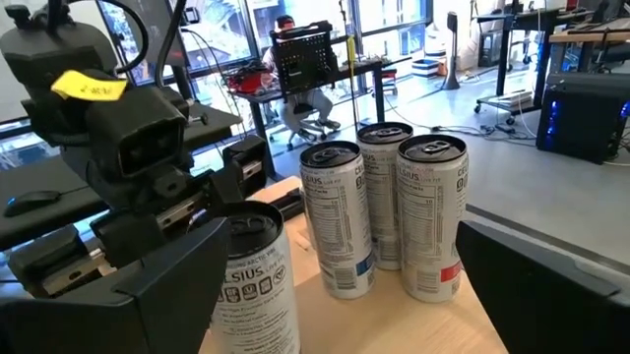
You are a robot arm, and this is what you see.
Operator: I want to know how far the spot at pixel (x=557, y=302) is from the camera. Answer in a sentence.
Robot: That's 0.07 m.
Operator: What's the depth of the spot at pixel (x=35, y=97) in this frame? Tell me briefly.
Robot: 0.22 m.
Operator: The spot at pixel (x=539, y=198) vs the spot at pixel (x=523, y=143): is the first one nearer the camera?
Robot: Yes
Operator: Depth estimate for the spot at pixel (x=285, y=90), please. Tell me briefly.
Robot: 2.32 m from the camera.
Operator: Need depth of the spot at pixel (x=580, y=53) from the camera. Tell me briefly.
Robot: Estimated at 2.51 m.
Operator: Camera distance of the spot at pixel (x=280, y=34)? Answer in a sentence.
Robot: The depth is 2.18 m.
